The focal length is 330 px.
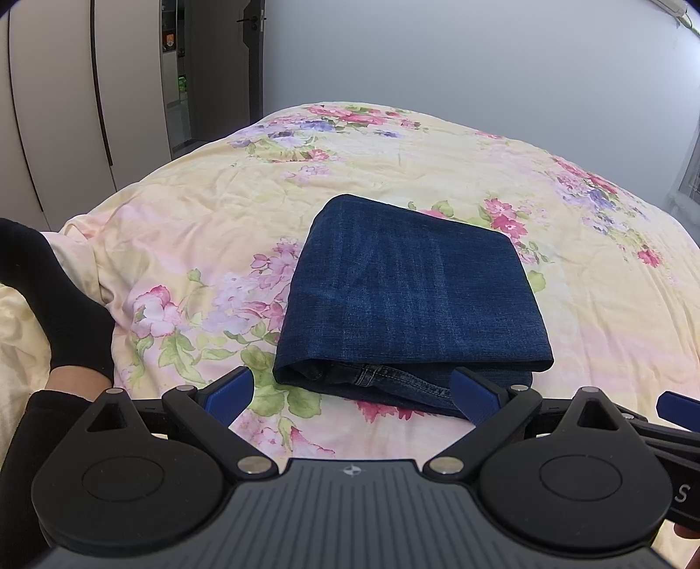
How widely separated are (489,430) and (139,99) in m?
1.715

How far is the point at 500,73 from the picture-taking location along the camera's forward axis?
147.7 cm

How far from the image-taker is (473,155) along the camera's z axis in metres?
0.758

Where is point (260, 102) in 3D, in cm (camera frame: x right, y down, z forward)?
(-60.2, -128.9, 187.0)

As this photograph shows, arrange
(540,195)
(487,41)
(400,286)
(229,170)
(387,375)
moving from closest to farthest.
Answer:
1. (387,375)
2. (400,286)
3. (229,170)
4. (540,195)
5. (487,41)

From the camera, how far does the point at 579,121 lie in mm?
1469

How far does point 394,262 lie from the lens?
11.54 inches

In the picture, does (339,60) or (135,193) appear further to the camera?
(339,60)

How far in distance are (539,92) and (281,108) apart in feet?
5.680

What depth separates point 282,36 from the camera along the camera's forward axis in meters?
1.664

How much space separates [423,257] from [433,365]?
114mm

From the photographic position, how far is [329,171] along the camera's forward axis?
0.571m

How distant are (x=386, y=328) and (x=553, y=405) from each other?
16.0cm

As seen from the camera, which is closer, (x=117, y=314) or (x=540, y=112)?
(x=117, y=314)

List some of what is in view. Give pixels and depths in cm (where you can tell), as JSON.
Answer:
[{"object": "black sock", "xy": [57, 306]}, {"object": "floral bedspread", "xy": [197, 244], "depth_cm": 34.9}]

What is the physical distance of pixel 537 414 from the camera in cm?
8.0

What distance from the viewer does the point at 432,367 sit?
0.233 metres

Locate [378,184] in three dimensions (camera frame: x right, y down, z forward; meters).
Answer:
(0.049, -0.192, 0.553)
